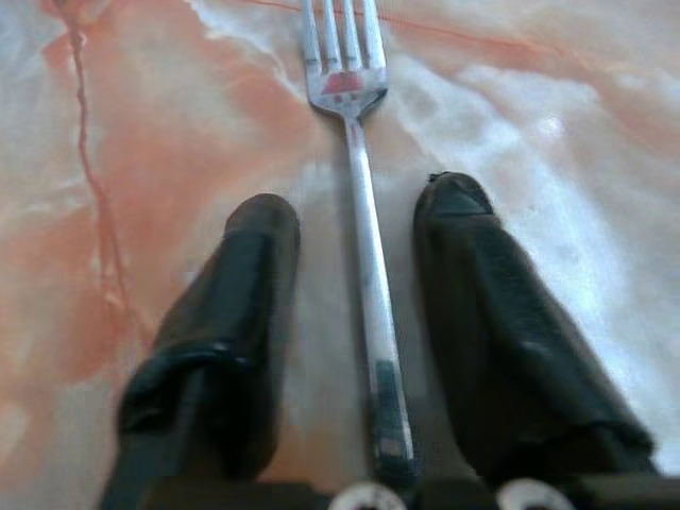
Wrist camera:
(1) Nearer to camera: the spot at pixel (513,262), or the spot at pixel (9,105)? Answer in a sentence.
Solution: The nearer one is the spot at pixel (513,262).
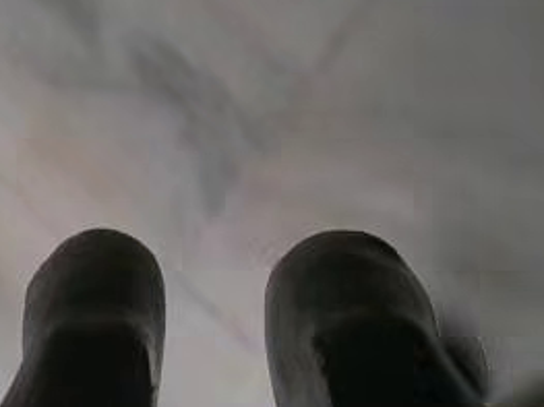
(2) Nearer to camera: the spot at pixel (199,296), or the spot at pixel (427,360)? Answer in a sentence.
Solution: The nearer one is the spot at pixel (427,360).
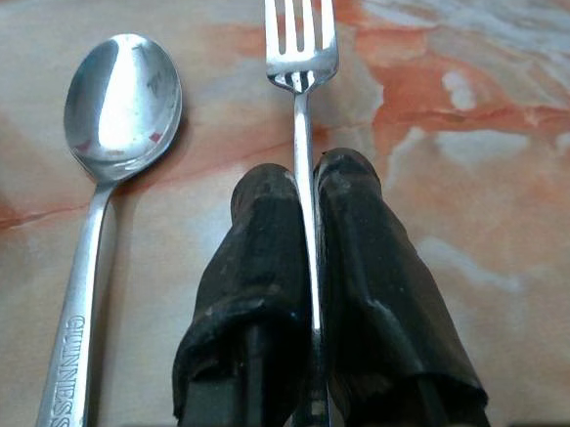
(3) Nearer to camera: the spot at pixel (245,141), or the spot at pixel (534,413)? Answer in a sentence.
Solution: The nearer one is the spot at pixel (534,413).
